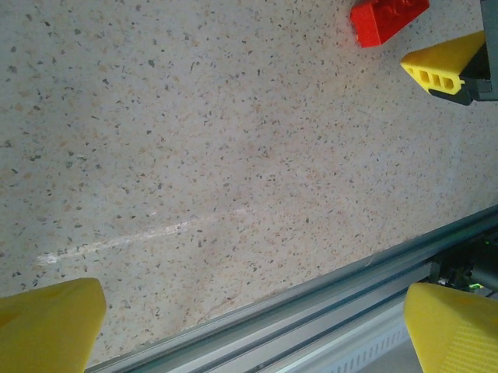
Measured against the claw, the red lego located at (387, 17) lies right.
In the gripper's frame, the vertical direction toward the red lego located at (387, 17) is up.
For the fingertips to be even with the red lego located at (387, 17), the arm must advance 19.6 cm.
